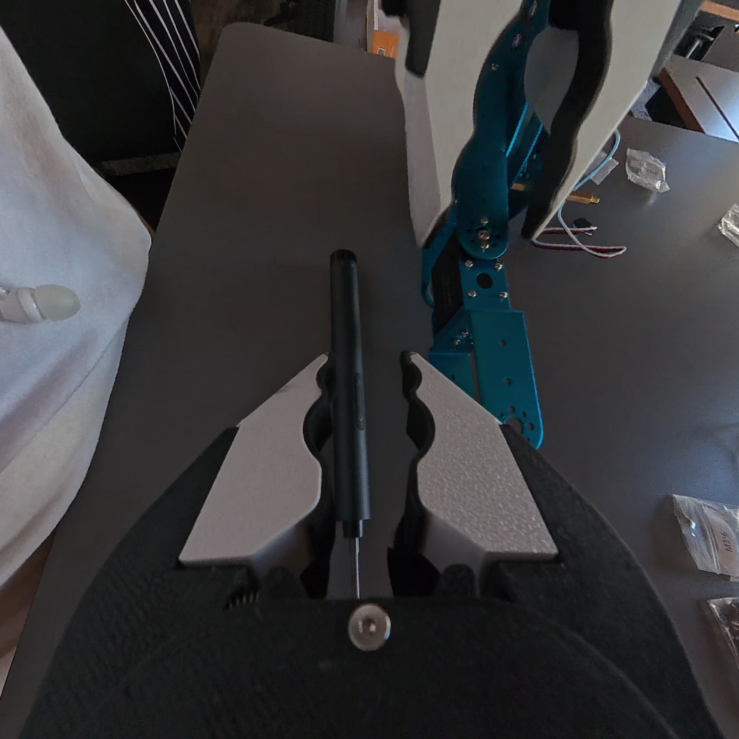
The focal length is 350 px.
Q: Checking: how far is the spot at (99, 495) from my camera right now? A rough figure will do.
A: 15 cm
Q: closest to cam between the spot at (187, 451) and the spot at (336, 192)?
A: the spot at (187, 451)
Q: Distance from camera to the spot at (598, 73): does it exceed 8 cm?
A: yes
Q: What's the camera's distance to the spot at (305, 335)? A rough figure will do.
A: 20 cm
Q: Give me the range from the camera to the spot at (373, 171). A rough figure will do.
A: 27 cm
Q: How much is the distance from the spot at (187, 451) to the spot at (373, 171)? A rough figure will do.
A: 24 cm
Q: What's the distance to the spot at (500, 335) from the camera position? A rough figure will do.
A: 15 cm
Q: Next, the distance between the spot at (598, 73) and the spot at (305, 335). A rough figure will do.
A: 16 cm
